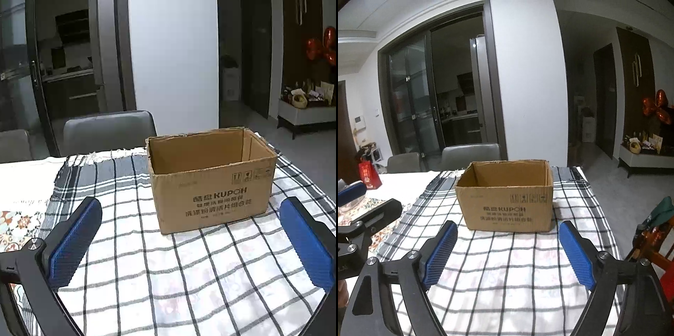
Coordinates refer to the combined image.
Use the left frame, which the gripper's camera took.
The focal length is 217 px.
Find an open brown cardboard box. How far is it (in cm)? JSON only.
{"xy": [214, 190], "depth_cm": 37.7}
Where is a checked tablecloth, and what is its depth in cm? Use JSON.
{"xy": [179, 278], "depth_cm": 31.4}
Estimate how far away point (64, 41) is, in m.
2.971
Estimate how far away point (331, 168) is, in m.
1.779
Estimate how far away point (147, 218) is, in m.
0.450
